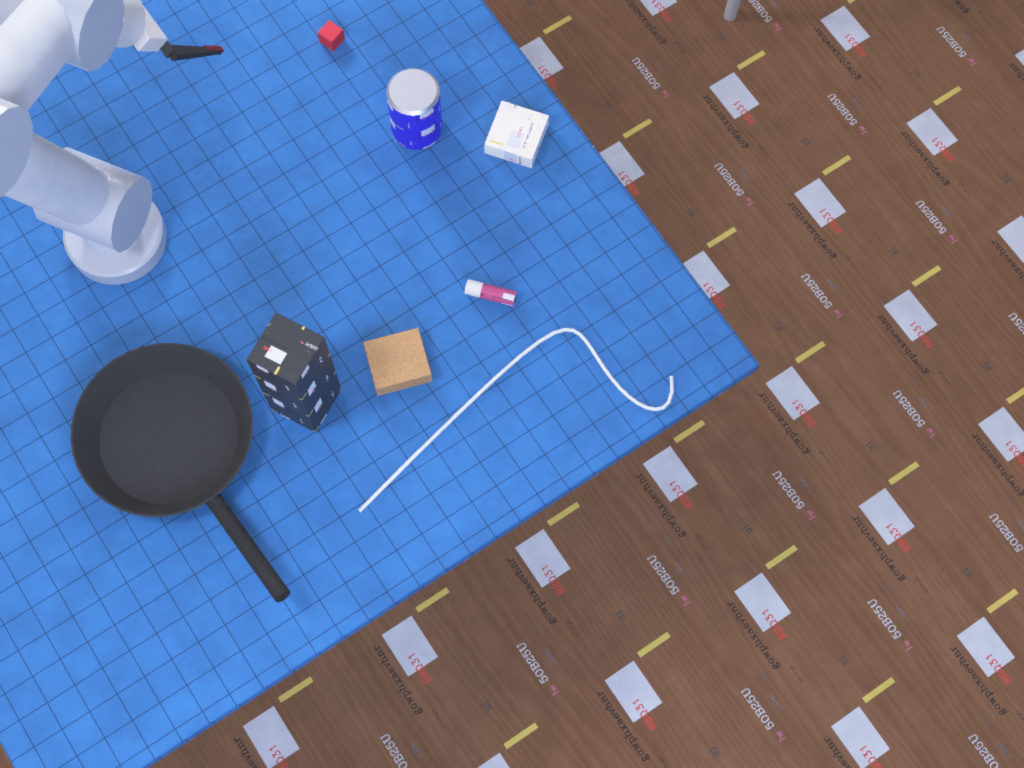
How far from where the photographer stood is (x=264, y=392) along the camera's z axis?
184.1 cm

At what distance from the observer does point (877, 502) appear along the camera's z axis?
2788 mm

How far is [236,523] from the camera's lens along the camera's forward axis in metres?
1.818

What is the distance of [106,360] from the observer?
1.939 m

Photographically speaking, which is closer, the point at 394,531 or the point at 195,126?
the point at 394,531

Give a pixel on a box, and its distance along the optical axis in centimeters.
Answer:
(516, 134), 202.5 centimeters

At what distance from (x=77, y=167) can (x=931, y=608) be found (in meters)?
1.812

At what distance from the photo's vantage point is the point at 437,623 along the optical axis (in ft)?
8.858

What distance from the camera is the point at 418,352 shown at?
1917 mm

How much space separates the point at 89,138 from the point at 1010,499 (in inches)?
73.22

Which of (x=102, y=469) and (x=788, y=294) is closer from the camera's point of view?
(x=102, y=469)

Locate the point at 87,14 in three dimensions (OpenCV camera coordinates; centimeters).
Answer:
(-50.2, -43.7, 166.8)

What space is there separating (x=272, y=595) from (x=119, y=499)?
25.4 cm

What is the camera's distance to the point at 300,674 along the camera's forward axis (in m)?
2.666

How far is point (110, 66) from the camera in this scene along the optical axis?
208.1 cm

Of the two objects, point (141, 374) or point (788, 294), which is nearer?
point (141, 374)

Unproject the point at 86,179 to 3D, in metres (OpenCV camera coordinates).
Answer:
(-0.526, -0.253, 1.744)

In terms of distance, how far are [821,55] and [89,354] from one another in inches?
72.53
